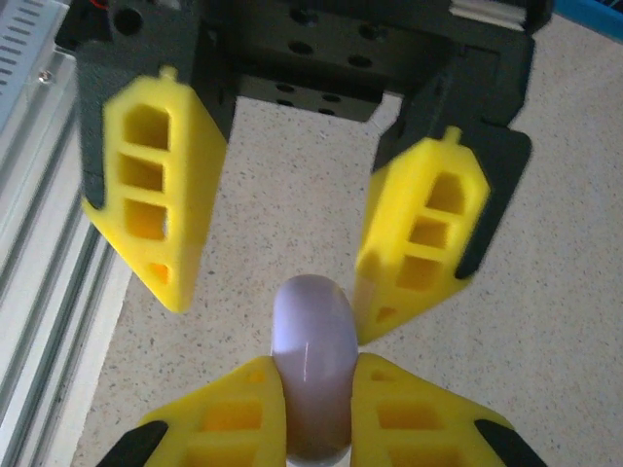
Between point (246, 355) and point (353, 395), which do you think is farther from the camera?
point (246, 355)

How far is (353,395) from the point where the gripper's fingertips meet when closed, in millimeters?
23

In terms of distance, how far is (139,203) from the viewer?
0.320 feet

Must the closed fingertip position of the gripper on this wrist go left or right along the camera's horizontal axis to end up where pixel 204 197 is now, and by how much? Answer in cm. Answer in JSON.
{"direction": "left", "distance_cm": 3.2}

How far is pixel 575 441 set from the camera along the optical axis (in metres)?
0.400

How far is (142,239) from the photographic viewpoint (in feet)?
0.318

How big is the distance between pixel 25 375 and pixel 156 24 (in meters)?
0.307

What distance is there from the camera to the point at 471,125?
3.44 inches

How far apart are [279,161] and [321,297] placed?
1.011ft

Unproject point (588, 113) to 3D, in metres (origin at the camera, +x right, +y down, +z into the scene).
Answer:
(0.397, -0.179, 0.543)

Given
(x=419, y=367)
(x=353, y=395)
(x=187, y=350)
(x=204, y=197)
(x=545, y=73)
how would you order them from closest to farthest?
(x=353, y=395) → (x=204, y=197) → (x=187, y=350) → (x=419, y=367) → (x=545, y=73)

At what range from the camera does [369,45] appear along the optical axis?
9.2 cm

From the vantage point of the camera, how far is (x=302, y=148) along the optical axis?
0.394 meters

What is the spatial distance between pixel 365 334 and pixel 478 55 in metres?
0.076

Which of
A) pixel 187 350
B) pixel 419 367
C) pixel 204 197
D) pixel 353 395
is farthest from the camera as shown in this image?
pixel 419 367

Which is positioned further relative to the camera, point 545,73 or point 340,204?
point 545,73

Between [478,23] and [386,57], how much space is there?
22mm

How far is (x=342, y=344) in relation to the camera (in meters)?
0.084

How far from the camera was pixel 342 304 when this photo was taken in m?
0.093

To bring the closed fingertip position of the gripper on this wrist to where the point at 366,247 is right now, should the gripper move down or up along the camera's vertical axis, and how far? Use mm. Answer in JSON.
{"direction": "up", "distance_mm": 32}

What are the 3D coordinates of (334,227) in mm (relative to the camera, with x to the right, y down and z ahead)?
(21, -10, 382)

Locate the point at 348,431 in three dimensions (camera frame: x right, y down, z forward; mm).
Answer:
(8, 42, 81)

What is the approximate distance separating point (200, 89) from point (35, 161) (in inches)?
12.18

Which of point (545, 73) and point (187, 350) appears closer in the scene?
point (187, 350)

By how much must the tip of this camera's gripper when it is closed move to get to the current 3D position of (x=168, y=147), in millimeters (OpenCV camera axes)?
(-38, -58, 4)

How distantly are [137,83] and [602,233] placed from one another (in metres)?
0.581

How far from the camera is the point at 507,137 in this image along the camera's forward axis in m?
0.088
